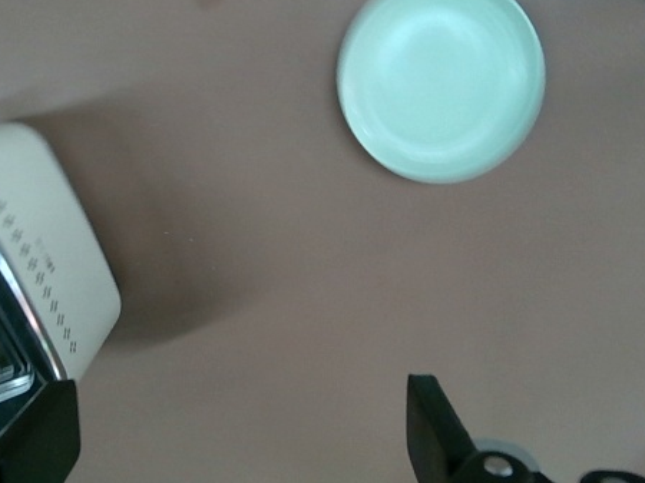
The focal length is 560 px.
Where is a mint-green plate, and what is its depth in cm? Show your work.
Position in the image: (440, 69)
Edges: (367, 150), (515, 2)
Size in the image = √((515 − 367)² + (150 − 2)²) = 209 px
True size ≈ 20.0 cm
Distance = focal length × true size ÷ size in the image = 560 × 20.0 ÷ 209 = 53.6 cm
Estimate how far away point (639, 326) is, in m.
0.626
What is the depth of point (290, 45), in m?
0.557
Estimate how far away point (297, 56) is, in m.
0.560
